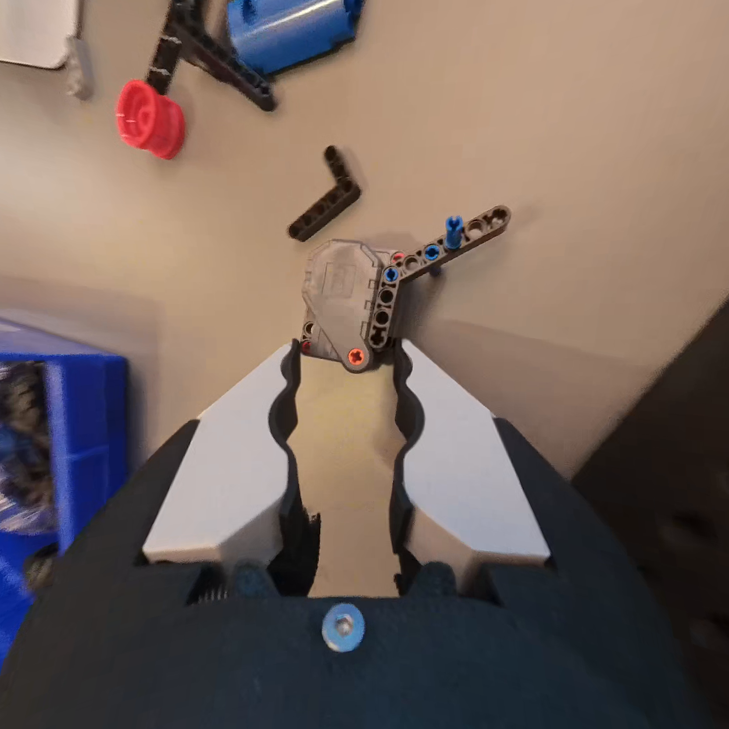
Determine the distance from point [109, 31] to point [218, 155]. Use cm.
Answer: 11.7 cm
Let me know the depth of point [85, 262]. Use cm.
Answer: Approximately 25.3 cm.
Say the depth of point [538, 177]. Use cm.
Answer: Roughly 13.5 cm.
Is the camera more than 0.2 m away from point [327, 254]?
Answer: nope
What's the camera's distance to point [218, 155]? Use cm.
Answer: Roughly 19.3 cm from the viewpoint.
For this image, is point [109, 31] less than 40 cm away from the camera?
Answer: yep
